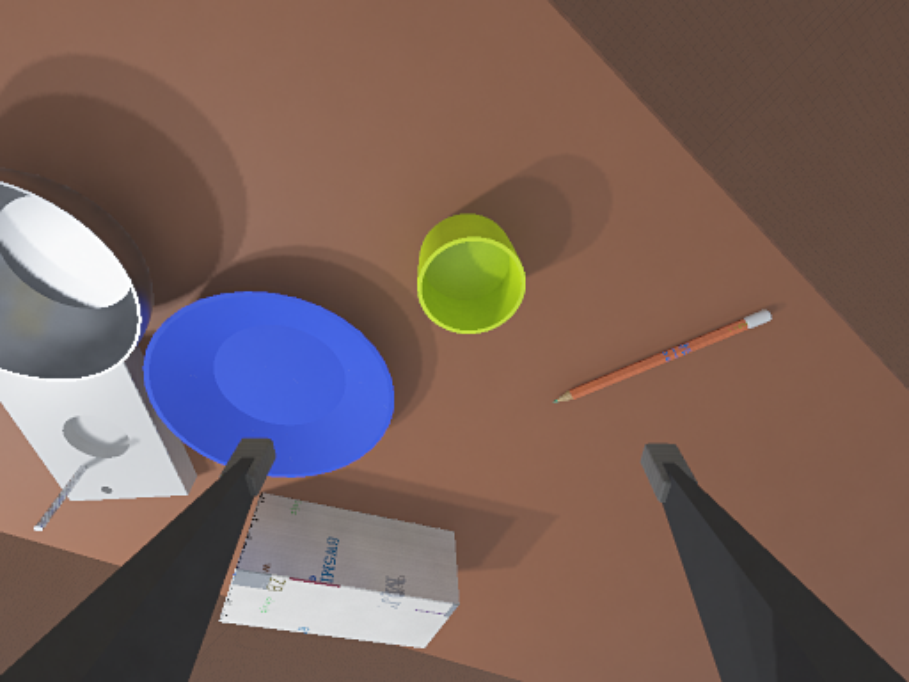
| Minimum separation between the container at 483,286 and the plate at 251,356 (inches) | 1.7 inches |
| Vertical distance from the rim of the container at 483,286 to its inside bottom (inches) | 1.3 inches |
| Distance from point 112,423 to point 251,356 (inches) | 4.4 inches |
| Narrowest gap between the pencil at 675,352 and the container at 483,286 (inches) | 3.8 inches |
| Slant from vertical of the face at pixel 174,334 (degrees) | 57 degrees |
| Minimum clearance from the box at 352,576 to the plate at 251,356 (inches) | 1.9 inches |
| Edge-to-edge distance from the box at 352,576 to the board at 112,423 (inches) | 1.9 inches |
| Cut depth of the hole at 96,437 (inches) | 0.4 inches |
